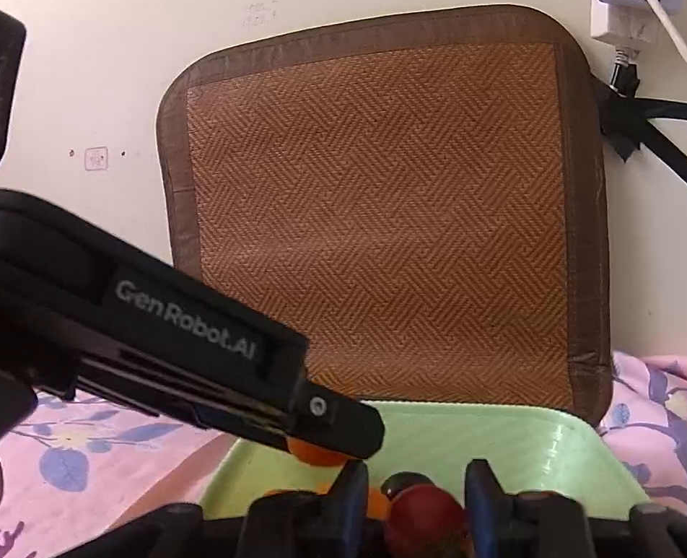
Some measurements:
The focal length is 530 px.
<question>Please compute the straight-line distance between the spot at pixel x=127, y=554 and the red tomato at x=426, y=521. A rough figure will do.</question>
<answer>Approximately 96 mm.</answer>
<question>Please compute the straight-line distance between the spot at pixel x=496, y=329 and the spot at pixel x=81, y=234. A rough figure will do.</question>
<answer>Approximately 370 mm.</answer>
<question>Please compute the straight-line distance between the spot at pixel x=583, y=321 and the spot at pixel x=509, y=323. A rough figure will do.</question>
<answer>Approximately 60 mm.</answer>
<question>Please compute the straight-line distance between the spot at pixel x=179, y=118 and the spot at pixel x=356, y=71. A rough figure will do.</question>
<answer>Approximately 172 mm.</answer>
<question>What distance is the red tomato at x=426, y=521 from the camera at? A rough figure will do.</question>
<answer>144 mm from the camera.</answer>
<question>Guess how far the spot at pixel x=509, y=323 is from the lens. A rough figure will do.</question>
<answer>Approximately 413 mm.</answer>
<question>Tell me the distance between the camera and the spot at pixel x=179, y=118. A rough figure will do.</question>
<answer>About 476 mm.</answer>
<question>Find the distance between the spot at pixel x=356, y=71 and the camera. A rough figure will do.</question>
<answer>422 mm or so.</answer>
